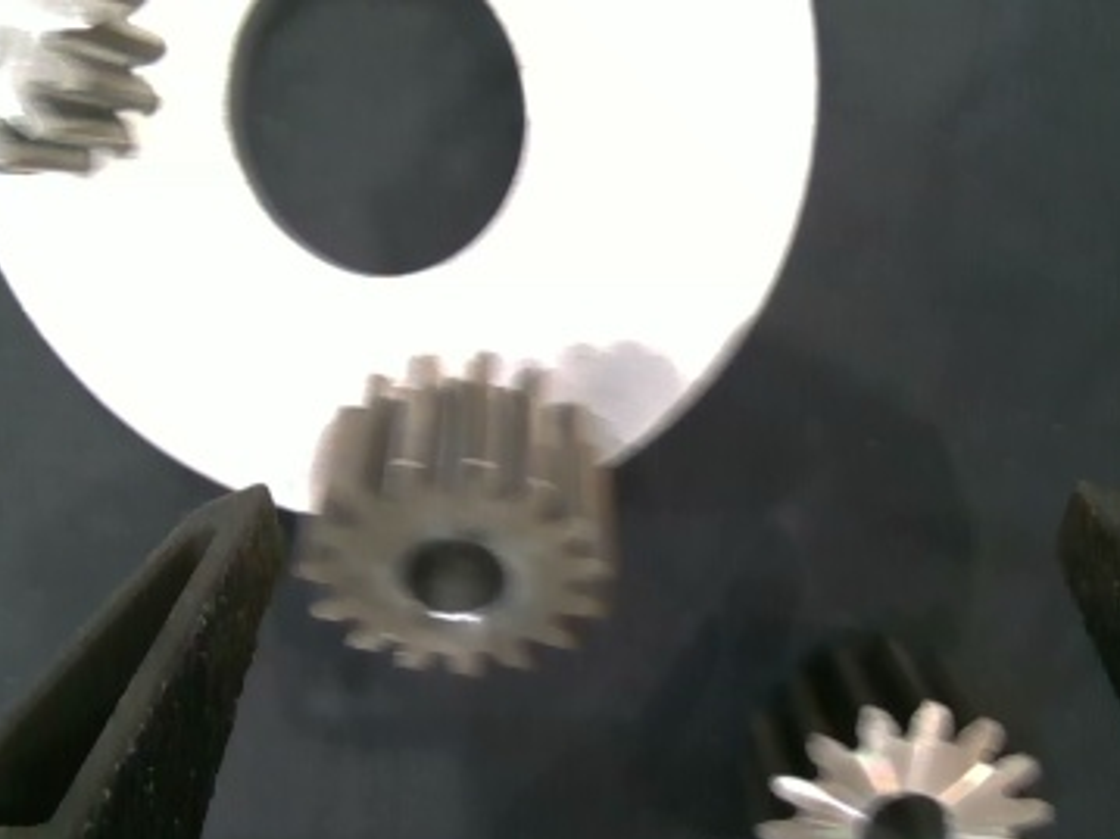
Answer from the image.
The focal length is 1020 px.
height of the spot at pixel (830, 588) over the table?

0.0 inches

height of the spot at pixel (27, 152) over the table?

1.3 inches

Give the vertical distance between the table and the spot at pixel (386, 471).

1.8 inches

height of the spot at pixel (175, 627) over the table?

3.6 inches

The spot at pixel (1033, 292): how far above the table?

0.0 inches

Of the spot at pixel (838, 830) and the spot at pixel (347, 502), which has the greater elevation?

The spot at pixel (347, 502)

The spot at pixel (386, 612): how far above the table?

1.7 inches

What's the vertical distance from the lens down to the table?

7.1 inches

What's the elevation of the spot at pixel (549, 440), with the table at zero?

1.5 inches

